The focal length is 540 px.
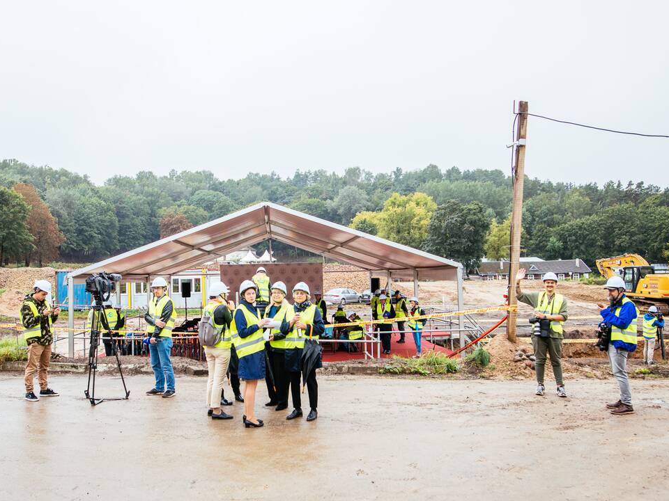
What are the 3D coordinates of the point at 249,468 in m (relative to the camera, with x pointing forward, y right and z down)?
(5.28, -0.82, 2.13)

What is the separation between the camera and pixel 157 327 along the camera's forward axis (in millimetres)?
8395

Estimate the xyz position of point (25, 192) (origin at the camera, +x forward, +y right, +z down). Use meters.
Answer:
(67.44, -38.02, -7.16)

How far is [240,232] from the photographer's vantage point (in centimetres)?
1588

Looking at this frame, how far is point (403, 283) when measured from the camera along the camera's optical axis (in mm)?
58088

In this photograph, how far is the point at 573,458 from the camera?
536 cm

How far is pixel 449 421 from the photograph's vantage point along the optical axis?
6.95 meters

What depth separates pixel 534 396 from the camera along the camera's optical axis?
8.35 meters

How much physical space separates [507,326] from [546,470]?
6.18 metres

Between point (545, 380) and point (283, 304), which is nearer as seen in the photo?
point (283, 304)

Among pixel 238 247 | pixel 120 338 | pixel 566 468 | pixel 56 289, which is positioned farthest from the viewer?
pixel 56 289

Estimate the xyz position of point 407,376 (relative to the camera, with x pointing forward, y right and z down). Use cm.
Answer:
(1023, 139, 241)

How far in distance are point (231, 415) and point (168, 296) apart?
266 cm

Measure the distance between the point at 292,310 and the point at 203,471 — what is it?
90.5 inches

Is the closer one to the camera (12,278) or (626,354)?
(626,354)

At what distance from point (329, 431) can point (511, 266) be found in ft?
18.5

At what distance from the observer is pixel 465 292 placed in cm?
4523

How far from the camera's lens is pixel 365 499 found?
14.8 ft

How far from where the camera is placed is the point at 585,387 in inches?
360

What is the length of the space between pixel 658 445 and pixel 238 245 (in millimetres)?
16188

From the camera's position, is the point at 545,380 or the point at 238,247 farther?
the point at 238,247

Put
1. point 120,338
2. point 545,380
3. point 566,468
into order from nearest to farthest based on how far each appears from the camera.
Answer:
1. point 566,468
2. point 545,380
3. point 120,338

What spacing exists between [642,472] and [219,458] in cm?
412
